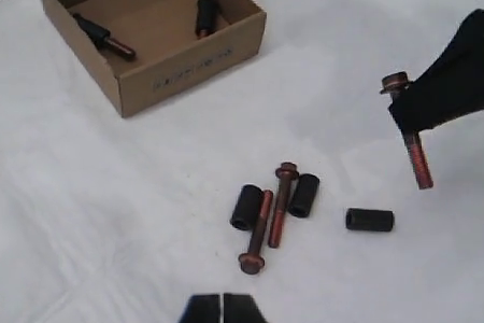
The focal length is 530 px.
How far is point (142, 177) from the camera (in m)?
0.44
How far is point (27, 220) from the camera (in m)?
0.41
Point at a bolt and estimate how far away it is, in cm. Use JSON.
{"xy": [287, 172], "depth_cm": 43.5}
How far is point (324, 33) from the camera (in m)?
0.53
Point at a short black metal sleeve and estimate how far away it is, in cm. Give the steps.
Pixel: (247, 209)
Edges: (239, 230), (256, 186)
Apparent size = √((256 - 239)² + (230 - 186)²) = 47 px
True size ≈ 3.7 cm
Depth = focal length · true size / apparent size = 530 · 3.7 / 47 = 41.7 cm
